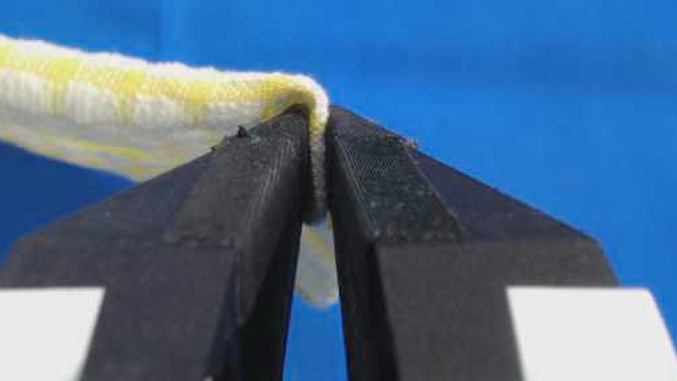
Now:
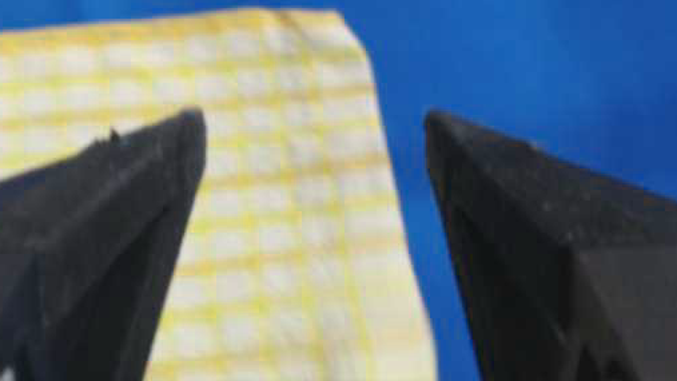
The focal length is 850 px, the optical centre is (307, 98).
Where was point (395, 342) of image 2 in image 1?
hidden
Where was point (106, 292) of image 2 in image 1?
on the gripper
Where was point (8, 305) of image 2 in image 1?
on the gripper
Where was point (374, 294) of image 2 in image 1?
hidden
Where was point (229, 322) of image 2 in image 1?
hidden
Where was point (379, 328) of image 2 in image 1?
hidden
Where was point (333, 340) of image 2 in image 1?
hidden
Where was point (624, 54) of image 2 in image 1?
out of view
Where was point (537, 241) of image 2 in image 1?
on the gripper
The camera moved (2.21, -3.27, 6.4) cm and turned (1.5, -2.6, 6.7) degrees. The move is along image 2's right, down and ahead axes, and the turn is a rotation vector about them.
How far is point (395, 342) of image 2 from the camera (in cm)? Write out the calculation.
In image 1: hidden, so can't triangulate
Depth by eye: about 24.1 cm
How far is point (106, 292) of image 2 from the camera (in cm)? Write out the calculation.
In image 1: it moves with the camera, so can't triangulate
Depth by eye: about 13.3 cm
